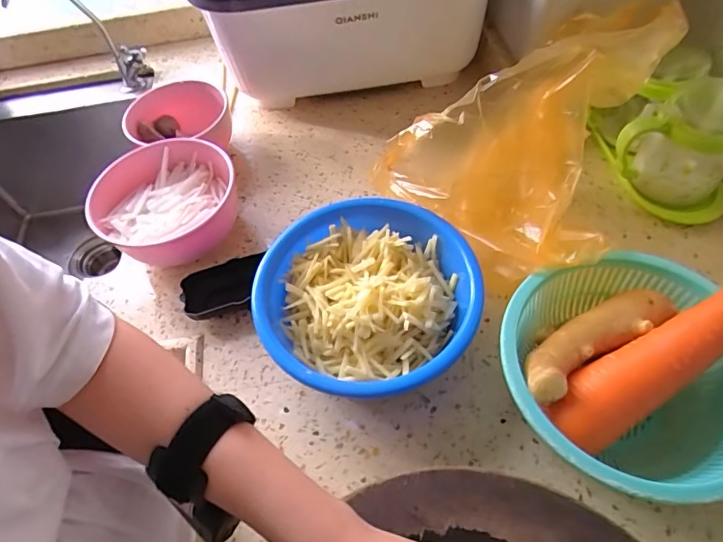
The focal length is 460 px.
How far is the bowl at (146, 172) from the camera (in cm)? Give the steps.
Endpoints: (84, 203), (238, 202)
Actual size ≈ 17.4 cm
Size in the image = sqrt((238 - 84)^2 + (203 - 202)^2) = 154 px
Distance = focal length * actual size / size in the image = 460 * 17.4 / 154 = 52.0 cm
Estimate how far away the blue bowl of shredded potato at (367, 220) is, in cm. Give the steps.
Endpoints: (251, 297), (484, 297)
Actual size ≈ 21.7 cm
Size in the image = 484 - 251 = 233 px
Distance = focal length * actual size / size in the image = 460 * 21.7 / 233 = 42.8 cm
